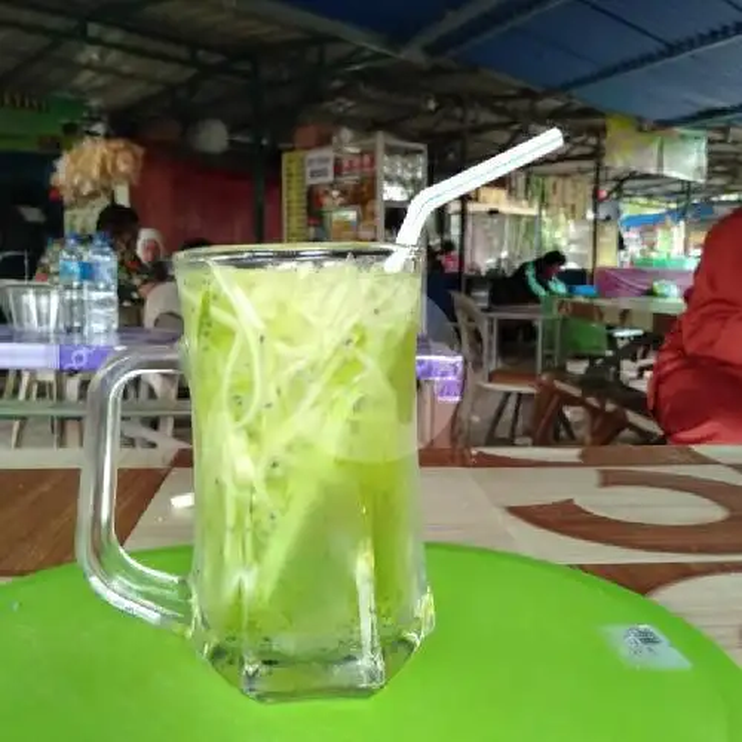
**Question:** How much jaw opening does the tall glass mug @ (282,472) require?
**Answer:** 10.6 cm.

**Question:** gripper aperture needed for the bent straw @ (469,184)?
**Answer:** 0.7 cm.

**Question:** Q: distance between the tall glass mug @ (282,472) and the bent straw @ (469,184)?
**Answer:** 11.5 cm.

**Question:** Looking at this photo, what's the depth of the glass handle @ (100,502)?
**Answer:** 48.3 cm.

